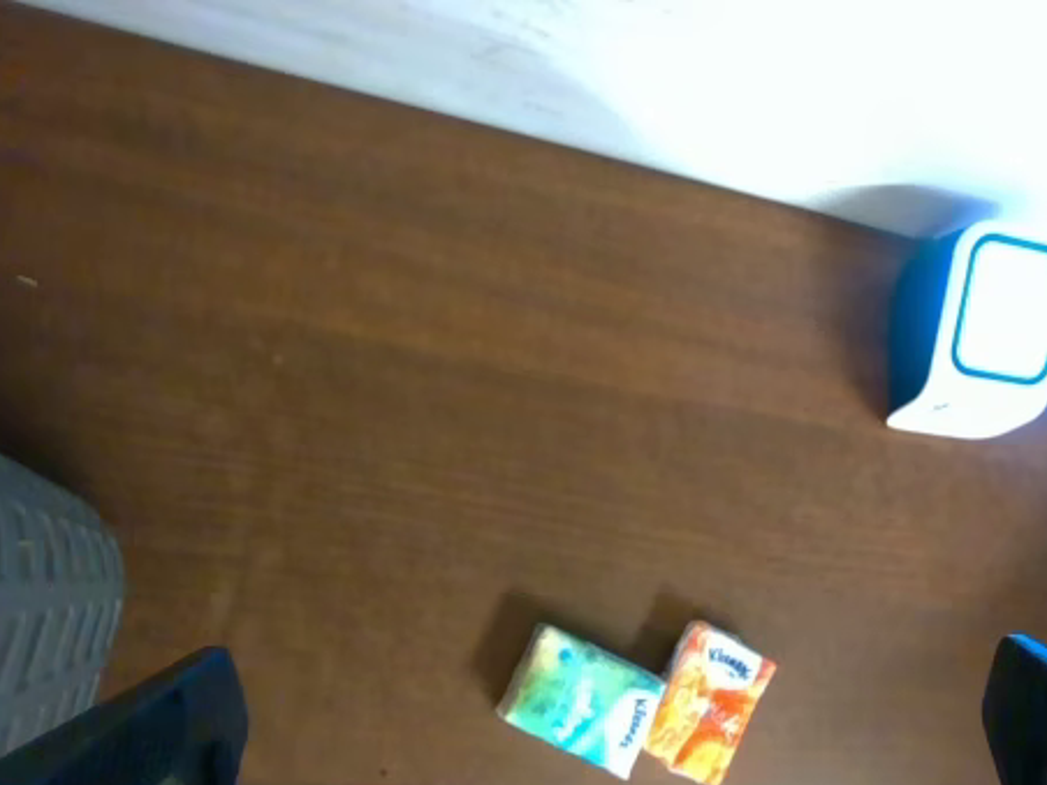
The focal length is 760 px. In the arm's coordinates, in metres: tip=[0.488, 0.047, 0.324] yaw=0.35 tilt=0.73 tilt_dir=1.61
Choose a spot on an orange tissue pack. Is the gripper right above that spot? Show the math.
Orange tissue pack: at (719, 670)
Where the gripper would land: (453, 612)
Error right in the image ~ 0.144 m
Error up in the image ~ -0.029 m
Image right, in the arm's axes = (cos(yaw), sin(yaw)) = (cos(0.35), sin(0.35)) = (0.939, 0.343)
Image up, in the arm's axes = (-sin(yaw), cos(yaw)) = (-0.343, 0.939)
Move = error right * image right + error up * image up = 0.144 * (0.939, 0.343) + (-0.029) * (-0.343, 0.939) = (0.145, 0.022) m
New position = tip + move = (0.488, 0.047) + (0.145, 0.022) = (0.633, 0.069) m
Distance to move = sqrt(0.145**2 + 0.022**2) = 0.147 m
Lined up (within 0.02 m)? 0.147 >= 0.02, so no
